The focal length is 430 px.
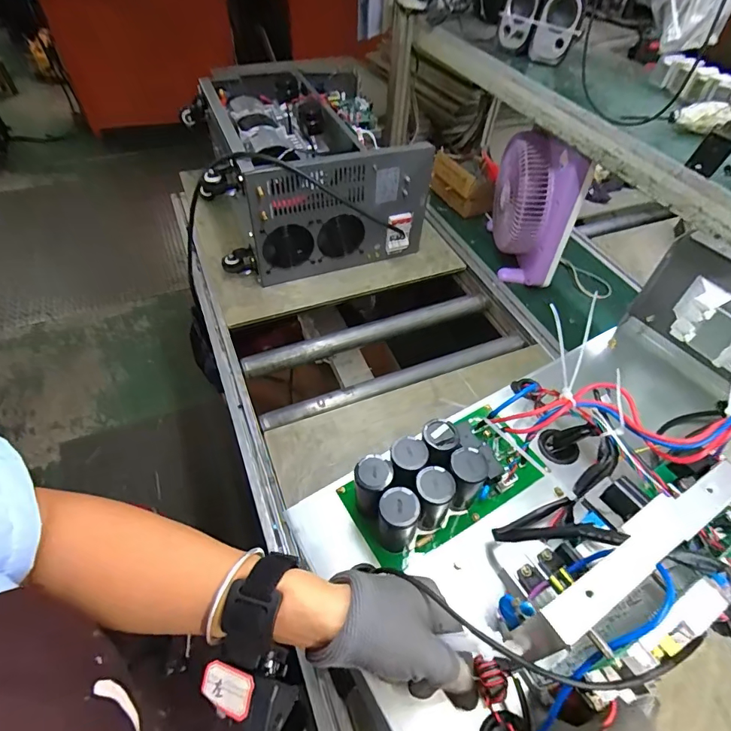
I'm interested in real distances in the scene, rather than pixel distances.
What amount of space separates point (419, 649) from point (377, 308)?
4.091 feet

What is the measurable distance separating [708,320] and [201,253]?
1.059m

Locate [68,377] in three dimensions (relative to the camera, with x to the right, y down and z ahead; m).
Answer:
(-1.255, 0.049, 1.818)

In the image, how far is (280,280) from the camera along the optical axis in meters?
1.012

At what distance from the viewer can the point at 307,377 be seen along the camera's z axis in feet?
4.341

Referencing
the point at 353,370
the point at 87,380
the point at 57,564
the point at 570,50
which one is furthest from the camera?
the point at 87,380

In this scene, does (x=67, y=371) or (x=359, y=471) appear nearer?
(x=359, y=471)

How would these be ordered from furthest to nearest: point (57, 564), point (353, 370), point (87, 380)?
point (87, 380) → point (353, 370) → point (57, 564)

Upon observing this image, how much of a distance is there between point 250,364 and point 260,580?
2.113 ft

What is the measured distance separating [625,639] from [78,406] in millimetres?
1902

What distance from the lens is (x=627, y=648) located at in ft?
0.750

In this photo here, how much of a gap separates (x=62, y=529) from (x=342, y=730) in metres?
0.438

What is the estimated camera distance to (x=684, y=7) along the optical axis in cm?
79.0

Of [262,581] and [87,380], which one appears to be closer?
[262,581]

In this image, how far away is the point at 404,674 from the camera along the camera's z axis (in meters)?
0.268

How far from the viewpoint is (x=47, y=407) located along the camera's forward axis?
1641 mm

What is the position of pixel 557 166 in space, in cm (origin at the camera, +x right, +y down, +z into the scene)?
(37.3, -38.6, 83.6)

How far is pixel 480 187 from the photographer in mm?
1163

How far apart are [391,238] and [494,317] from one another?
1.049ft

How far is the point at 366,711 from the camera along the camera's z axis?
18.20 inches

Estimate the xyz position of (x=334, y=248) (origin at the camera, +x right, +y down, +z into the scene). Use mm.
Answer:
(-73, -274, 1009)

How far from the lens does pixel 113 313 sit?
212.7cm
